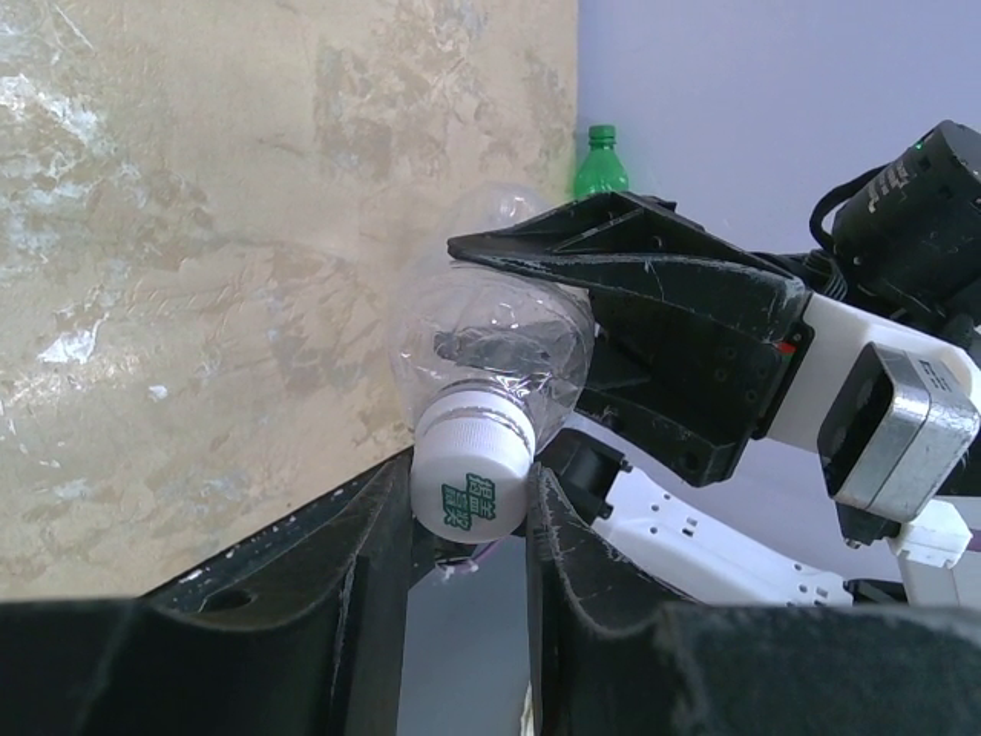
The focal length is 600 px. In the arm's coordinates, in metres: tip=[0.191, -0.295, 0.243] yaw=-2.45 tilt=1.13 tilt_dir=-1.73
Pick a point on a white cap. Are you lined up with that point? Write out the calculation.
White cap: pixel (475, 437)
Spot straight below the gripper: (43, 369)
Offset right in the image ≈ -0.006 m (measured parallel to the ground, though from here the point appears right of the landing spot)
Offset up in the image ≈ 0.012 m (measured parallel to the ground, though from here the point appears below the landing spot)
Image right, in the arm's axes = (cos(yaw), sin(yaw)) = (cos(-2.45), sin(-2.45)) = (-0.770, -0.638)
Image up, in the arm's axes = (-sin(yaw), cos(yaw)) = (0.638, -0.770)
Move = offset right × image right + offset up × image up = -0.006 × (-0.770, -0.638) + 0.012 × (0.638, -0.770) = (0.012, -0.005) m
Goal = tip + move = (0.191, -0.295) + (0.012, -0.005) = (0.203, -0.300) m
Length of the move = √(0.012² + (-0.005)²) = 0.013 m
Lined up (within 0.02 m)? 0.013 < 0.02, so yes
